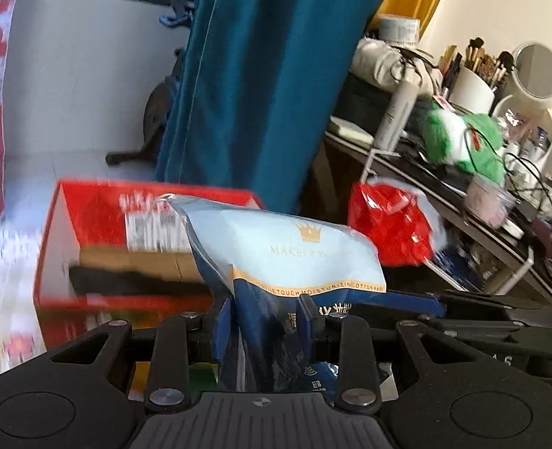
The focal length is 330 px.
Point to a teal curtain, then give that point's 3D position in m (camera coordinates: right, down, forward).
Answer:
(269, 60), at (-0.009, -0.261, 0.474)

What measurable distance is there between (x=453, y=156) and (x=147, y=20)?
185.7 centimetres

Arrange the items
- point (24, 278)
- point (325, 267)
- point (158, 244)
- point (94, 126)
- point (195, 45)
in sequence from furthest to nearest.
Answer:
point (94, 126) > point (158, 244) > point (195, 45) > point (24, 278) > point (325, 267)

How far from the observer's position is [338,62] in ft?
1.605

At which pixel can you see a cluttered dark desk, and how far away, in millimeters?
[451,211], 507 millimeters

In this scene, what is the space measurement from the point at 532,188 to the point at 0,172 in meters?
1.541

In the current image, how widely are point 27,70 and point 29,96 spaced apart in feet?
0.520

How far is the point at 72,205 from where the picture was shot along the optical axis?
39.4cm

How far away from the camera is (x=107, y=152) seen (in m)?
1.889

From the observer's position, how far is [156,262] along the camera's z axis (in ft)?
1.561

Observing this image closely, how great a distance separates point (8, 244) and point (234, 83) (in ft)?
1.488

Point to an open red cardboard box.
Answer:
[103,243]

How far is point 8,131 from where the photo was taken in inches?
54.36

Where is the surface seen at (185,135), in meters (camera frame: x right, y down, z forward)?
(-0.149, -0.148, 0.514)

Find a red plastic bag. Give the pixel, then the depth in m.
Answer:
(391, 226), 0.508 m

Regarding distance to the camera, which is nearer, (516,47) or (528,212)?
(528,212)

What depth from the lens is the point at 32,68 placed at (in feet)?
4.233

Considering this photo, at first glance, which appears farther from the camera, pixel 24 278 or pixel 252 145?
pixel 252 145

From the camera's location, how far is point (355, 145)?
596 millimetres

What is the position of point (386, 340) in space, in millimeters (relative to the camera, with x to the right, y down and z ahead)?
(33, 34, 88)

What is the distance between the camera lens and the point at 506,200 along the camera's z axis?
1.419 ft
